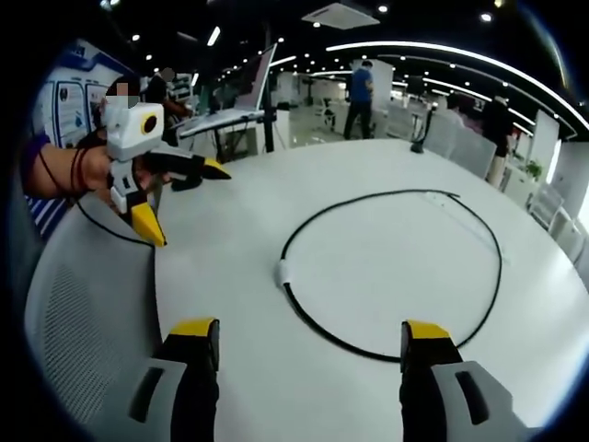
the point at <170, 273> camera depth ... 23.7 cm
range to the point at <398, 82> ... 339.0 cm
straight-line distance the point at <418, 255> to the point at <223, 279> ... 29.3 cm
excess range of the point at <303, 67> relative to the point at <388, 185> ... 382.5 cm
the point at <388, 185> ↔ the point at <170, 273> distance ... 50.2 cm
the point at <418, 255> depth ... 27.1 cm
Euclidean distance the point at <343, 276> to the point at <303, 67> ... 628.7 cm
